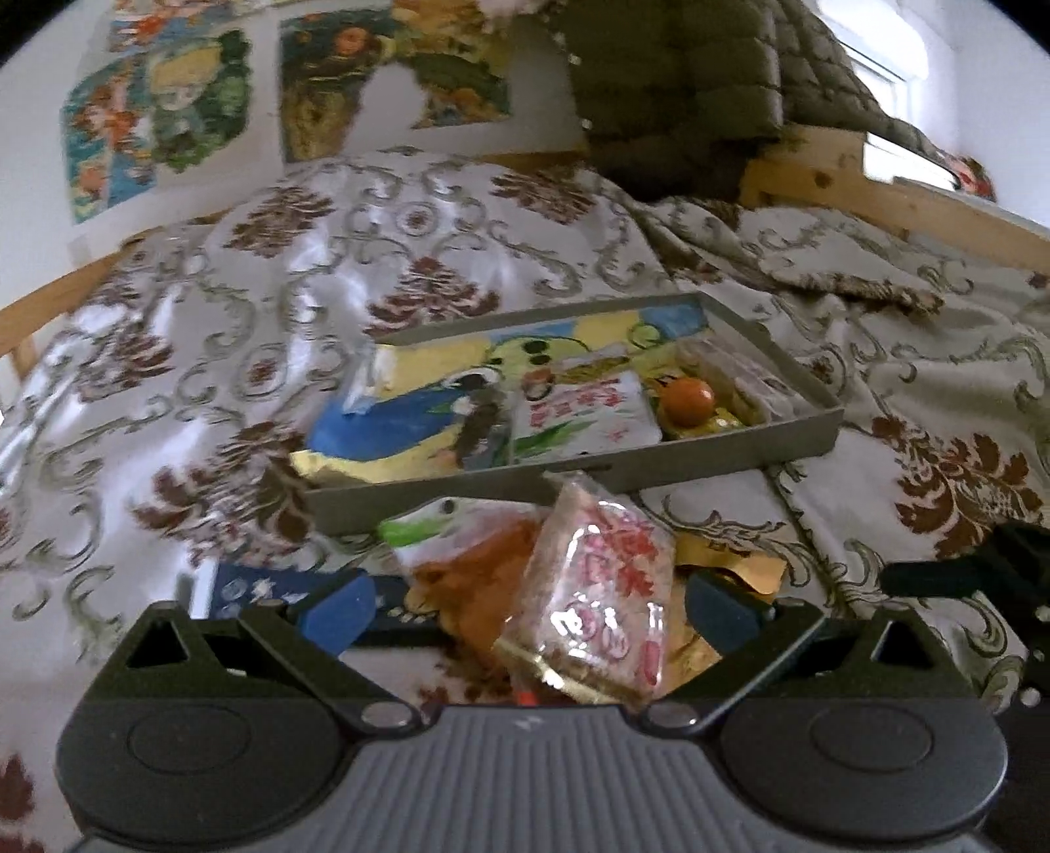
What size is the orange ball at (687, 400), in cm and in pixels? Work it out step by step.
Actual span ~ 3.4 cm
Edge pixels: (676, 378), (700, 425)
Span in the image = sqrt((700 - 676)**2 + (425 - 378)**2) = 53 px
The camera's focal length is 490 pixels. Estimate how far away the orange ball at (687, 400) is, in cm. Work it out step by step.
Distance = focal length * actual span / span in the image = 490 * 3.4 / 53 = 31.4 cm
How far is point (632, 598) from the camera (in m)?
0.202
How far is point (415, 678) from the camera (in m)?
0.191
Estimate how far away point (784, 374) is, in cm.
34.5
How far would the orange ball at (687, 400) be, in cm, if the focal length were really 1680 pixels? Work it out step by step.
Distance = focal length * actual span / span in the image = 1680 * 3.4 / 53 = 107.8 cm
